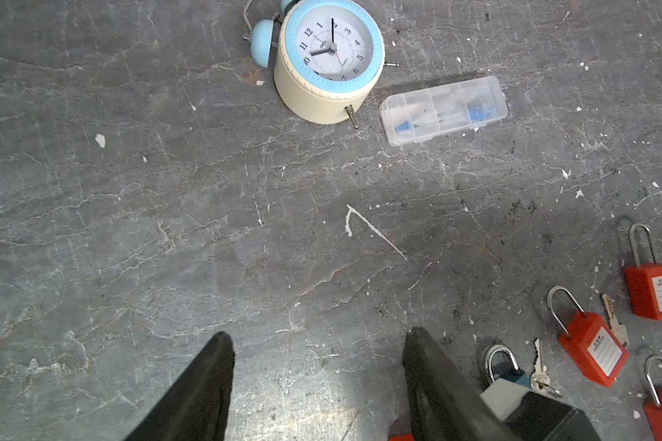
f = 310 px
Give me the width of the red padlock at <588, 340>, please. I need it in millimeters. 43 mm
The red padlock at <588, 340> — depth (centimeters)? 27.9 cm
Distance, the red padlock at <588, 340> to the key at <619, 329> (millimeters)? 66 mm
